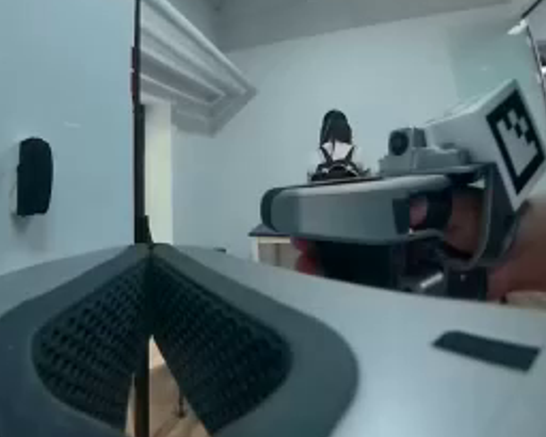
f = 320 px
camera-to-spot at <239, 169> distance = 12.6 ft
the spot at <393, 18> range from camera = 10.5 ft
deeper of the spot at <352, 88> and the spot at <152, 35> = the spot at <352, 88>
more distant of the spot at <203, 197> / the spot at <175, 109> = the spot at <203, 197>
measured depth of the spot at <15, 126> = 1.2 ft
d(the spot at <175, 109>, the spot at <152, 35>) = 4.5 ft
